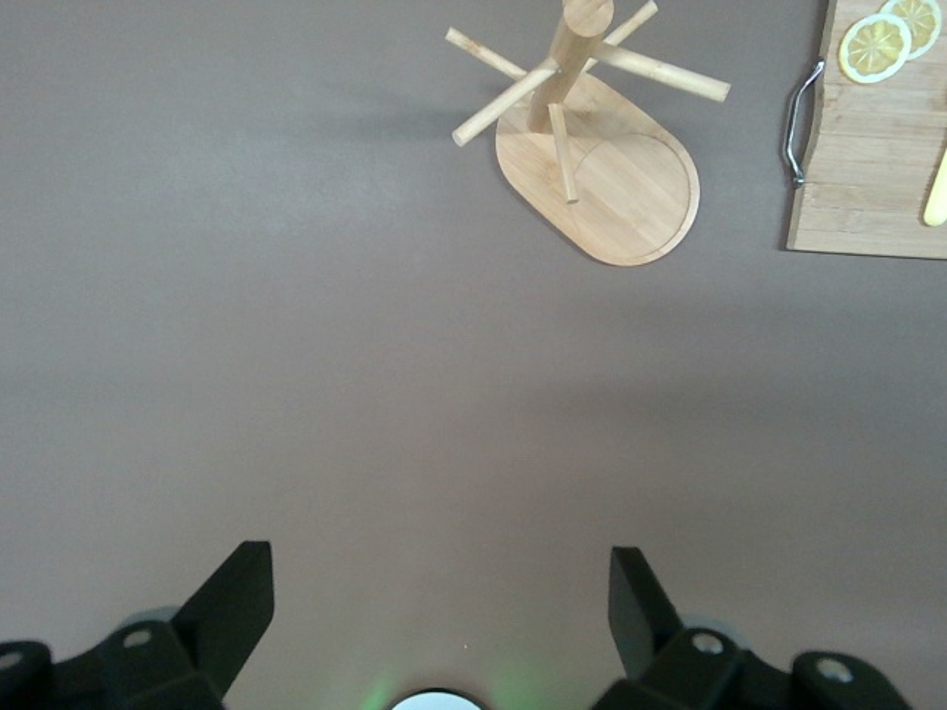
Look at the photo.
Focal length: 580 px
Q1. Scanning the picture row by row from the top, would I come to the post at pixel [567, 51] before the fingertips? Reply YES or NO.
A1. YES

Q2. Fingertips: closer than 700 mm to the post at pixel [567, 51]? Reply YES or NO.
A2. YES

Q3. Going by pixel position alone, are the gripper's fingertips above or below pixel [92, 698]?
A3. above

